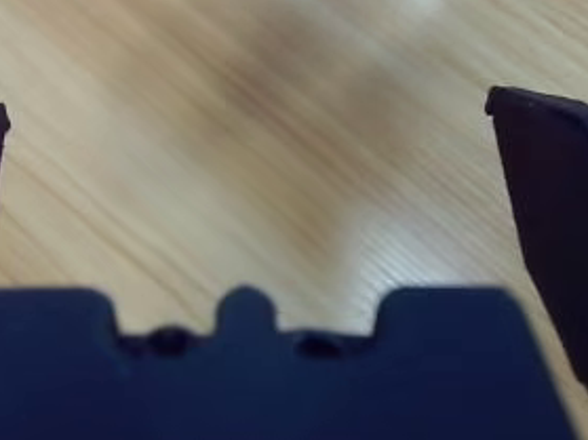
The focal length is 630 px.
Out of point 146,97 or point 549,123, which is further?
point 146,97

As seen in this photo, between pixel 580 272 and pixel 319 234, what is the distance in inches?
6.51

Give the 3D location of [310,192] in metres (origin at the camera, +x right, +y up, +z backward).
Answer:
(0.007, 0.012, -0.262)

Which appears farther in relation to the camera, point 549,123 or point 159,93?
point 159,93

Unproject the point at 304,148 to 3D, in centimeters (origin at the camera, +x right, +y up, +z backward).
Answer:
(0.4, 3.0, -26.1)

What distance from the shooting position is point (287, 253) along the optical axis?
0.263 meters

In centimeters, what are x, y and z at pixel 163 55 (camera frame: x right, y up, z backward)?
(-5.6, 7.1, -26.1)

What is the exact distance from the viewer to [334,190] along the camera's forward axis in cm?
26.1

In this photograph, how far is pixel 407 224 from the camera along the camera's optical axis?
26.1cm

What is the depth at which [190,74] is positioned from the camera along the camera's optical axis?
0.261 metres

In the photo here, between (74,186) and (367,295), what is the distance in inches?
5.22

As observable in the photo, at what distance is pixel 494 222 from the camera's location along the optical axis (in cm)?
25.9

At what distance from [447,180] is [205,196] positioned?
10.0 centimetres

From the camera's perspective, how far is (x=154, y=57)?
261mm

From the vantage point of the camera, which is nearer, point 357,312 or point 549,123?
point 549,123

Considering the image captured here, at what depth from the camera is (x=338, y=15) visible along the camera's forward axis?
0.840ft

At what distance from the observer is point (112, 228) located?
0.267m

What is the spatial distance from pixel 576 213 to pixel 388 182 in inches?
6.27

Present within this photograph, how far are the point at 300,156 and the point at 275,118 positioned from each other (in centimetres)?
1.9

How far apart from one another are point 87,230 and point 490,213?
0.549ft

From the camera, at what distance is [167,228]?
26.5 centimetres
